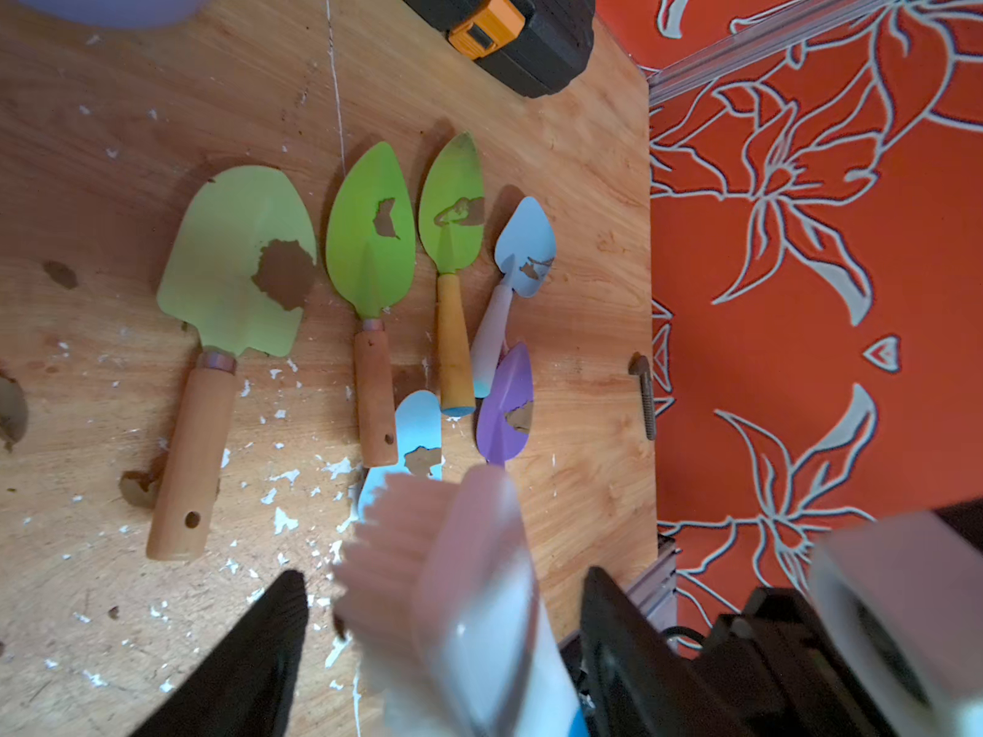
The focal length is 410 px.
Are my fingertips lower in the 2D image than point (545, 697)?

No.

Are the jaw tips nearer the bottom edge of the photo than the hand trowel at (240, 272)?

Yes.

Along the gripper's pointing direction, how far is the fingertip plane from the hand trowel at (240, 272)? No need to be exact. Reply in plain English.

Looking down the gripper's axis, the fingertips are behind the hand trowel at (240, 272) by 0.16 m.

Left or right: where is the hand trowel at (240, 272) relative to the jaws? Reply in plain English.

The lateral correction needed for the hand trowel at (240, 272) is to the left.

